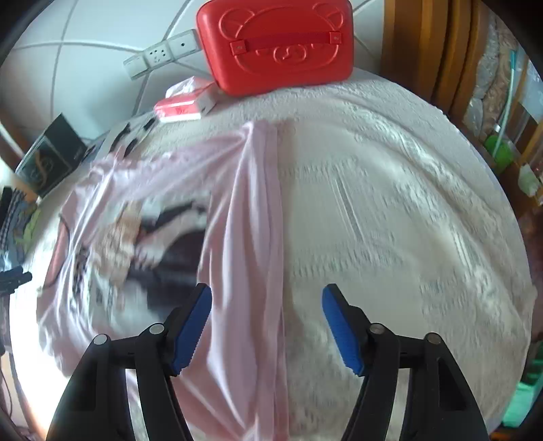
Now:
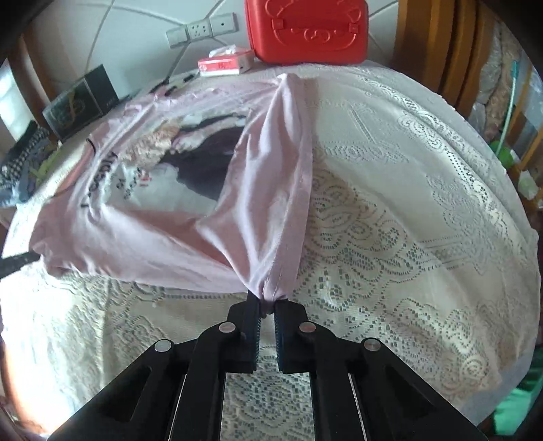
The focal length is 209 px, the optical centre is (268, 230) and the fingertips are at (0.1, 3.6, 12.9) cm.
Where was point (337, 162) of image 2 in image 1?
[313, 292]
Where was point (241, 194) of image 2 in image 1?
[213, 350]
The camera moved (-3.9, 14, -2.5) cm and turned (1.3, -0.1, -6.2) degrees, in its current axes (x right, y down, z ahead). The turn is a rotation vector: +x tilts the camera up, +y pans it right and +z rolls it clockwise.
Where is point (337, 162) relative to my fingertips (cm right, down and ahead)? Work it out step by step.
In image 1: (313, 292)
Lens distortion: small
Corrected for the turn = (313, 292) rotated by (-1.3, 0.1, 6.2) degrees = (306, 302)
Parallax in y = 302 - 162 = 140 px
Pixels from centre = 302 - 230 = 72 px
Depth = (focal length * move down - pixels from centre * move ahead) / parallax = (209 * 14 - 72 * (-2.5)) / 140 = (2926 - (-180)) / 140 = 3106 / 140 = 22.2 cm
Right of the camera ~ 8.0 cm
Down from the camera ~ -7.8 cm
Offset = (right, down, depth) - fingertips = (8.0, -7.8, 22.2) - (0.1, 3.6, 12.9) = (7.9, -11.4, 9.3) cm
If I closed now, would that point be between the fingertips? no
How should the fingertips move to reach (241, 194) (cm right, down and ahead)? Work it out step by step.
In image 1: (213, 350)
Lens distortion: too large to triangulate
Depth ~ 19.6 cm
Right of the camera = (x - centre x) * depth / focal length = (241 - 268) * 19.6 / 209 = -2.5 cm
Down from the camera = (y - centre y) * depth / focal length = (194 - 230) * 19.6 / 209 = -3.4 cm
Offset = (right, down, depth) - fingertips = (-2.5, -3.4, 19.6) - (0.1, 3.6, 12.9) = (-2.6, -7.0, 6.7) cm
If I closed now, would that point be between the fingertips? no
